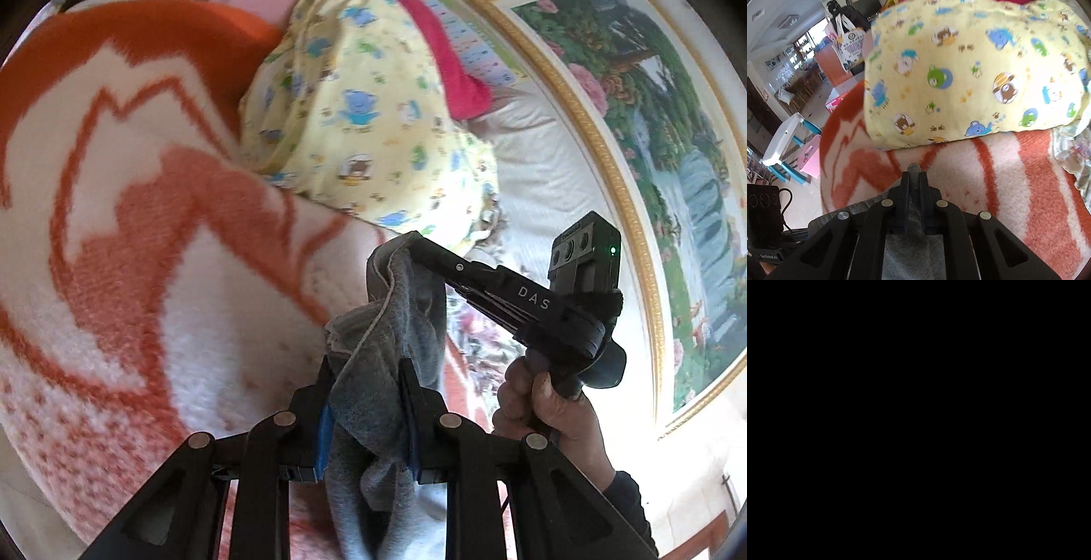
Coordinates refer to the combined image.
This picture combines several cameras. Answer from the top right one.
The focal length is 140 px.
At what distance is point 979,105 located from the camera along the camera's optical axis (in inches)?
5.19

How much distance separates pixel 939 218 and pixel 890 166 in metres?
0.15

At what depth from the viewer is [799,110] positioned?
261.2cm

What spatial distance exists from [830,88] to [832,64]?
4.921 feet

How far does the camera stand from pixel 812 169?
970mm

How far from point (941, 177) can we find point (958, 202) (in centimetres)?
4.0

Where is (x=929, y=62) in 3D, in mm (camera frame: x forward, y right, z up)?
(134, 12, 82)

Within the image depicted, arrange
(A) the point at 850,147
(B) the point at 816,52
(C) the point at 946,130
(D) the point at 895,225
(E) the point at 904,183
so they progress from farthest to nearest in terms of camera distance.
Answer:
(B) the point at 816,52 → (A) the point at 850,147 → (C) the point at 946,130 → (E) the point at 904,183 → (D) the point at 895,225

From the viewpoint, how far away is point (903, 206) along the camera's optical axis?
7.9 cm

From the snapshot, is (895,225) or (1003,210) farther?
(1003,210)

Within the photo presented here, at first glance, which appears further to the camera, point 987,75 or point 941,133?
point 941,133

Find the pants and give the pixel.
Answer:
[914,254]

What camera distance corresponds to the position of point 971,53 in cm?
11.7

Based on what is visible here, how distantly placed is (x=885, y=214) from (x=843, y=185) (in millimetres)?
216

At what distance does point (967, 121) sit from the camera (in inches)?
5.76

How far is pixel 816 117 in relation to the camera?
1.98m

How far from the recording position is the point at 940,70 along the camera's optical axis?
13.2 cm

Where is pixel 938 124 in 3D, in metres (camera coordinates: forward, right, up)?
(0.158, 0.023, 0.018)
